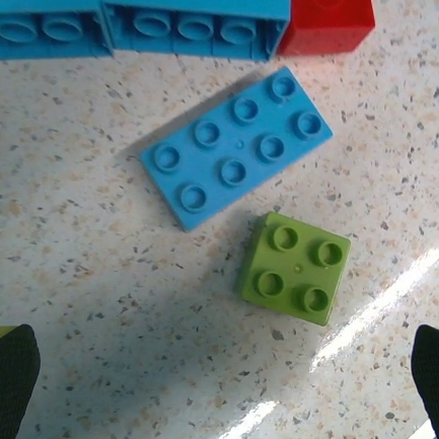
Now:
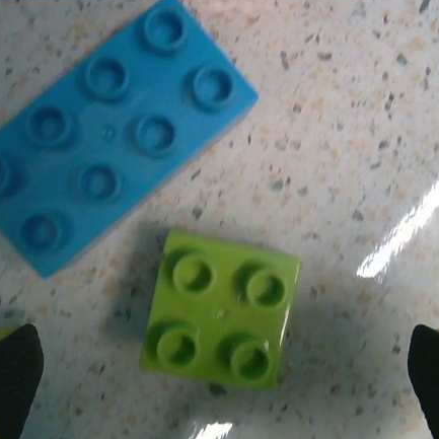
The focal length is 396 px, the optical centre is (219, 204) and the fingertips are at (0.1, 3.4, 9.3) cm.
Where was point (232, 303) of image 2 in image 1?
[305, 263]
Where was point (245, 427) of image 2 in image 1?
[294, 366]
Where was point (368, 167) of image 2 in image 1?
[393, 194]
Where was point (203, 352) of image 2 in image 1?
[286, 289]
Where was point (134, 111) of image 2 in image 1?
[257, 132]
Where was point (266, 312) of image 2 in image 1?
[328, 269]
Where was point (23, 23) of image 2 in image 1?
[178, 71]
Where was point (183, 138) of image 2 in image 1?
[285, 153]
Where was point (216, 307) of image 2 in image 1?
[295, 263]
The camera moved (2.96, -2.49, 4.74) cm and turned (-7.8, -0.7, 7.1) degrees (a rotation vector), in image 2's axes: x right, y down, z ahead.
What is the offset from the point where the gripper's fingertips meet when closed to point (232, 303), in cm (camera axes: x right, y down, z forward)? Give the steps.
Same point in image 1: (305, 263)
Lens distortion: small
With the camera's turn undone = (305, 263) rotated by (7.8, 0.7, -7.1) degrees = (313, 198)
Disparity in y = 198 - 303 = -105 px
Pixels from centre = 198 - 204 = -6 px
Depth = (focal length · move down - pixels from centre · move ahead) / disparity = (396 · (-2.49) - (-6) · 4.74) / (-105) = (-986.04 - (-28.44)) / (-105) = -957.6 / (-105) = 9.1 cm
Right of the camera = (x - centre x) · depth / focal length = (232 - 219) · 9.1 / 396 = 0.3 cm
Down from the camera = (y - centre y) · depth / focal length = (303 - 204) · 9.1 / 396 = 2.3 cm
From the fingertips = (right, down, depth) - fingertips = (0.3, 2.3, 9.1) - (0.1, 3.4, 9.3) = (0.2, -1.1, -0.2) cm
Between the fingers? maybe
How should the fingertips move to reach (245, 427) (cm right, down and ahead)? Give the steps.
Same point in image 1: (294, 366)
Lens distortion: small
With the camera's turn undone = (294, 366) rotated by (7.8, 0.7, -7.1) degrees = (311, 296)
Disparity in y = 296 - 427 = -131 px
Pixels from centre = 296 - 204 = 92 px
Depth = (focal length · move down - pixels from centre · move ahead) / disparity = (396 · (-2.49) - 92 · 4.74) / (-131) = (-986.04 - 436.08) / (-131) = -1422.12 / (-131) = 10.9 cm
Right of the camera = (x - centre x) · depth / focal length = (245 - 219) · 10.9 / 396 = 0.7 cm
Down from the camera = (y - centre y) · depth / focal length = (427 - 204) · 10.9 / 396 = 6.1 cm
From the fingertips = (right, down, depth) - fingertips = (0.7, 6.1, 10.9) - (0.1, 3.4, 9.3) = (0.6, 2.7, 1.6) cm
Between the fingers? no
